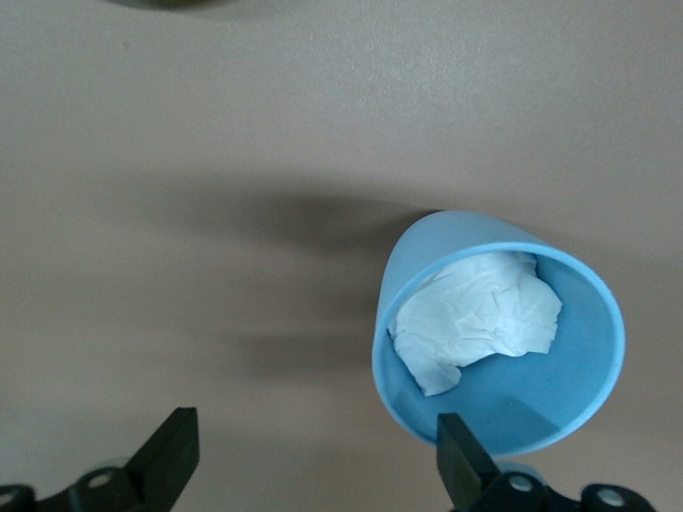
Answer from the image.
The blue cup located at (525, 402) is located 81 mm from the end effector's fingertips.
